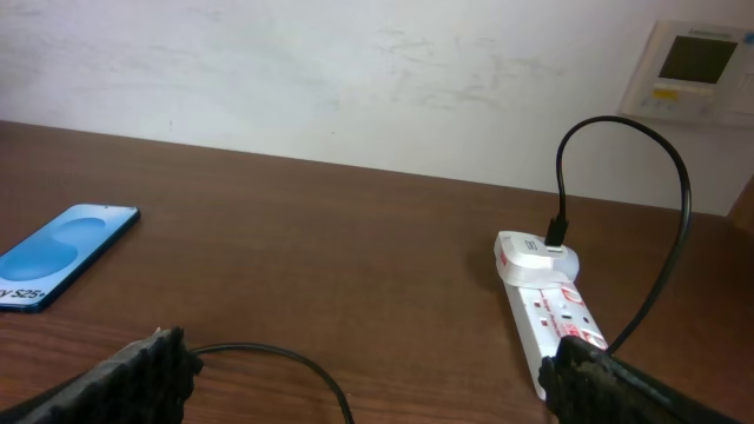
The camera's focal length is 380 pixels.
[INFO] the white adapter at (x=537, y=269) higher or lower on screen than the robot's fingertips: higher
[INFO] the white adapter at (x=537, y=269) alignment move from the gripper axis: right: 14.7 cm, down: 12.0 cm
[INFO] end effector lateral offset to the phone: left: 30.2 cm
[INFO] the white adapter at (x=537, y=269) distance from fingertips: 29.2 cm
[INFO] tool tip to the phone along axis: 21.9 cm
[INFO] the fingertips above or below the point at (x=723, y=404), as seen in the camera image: above
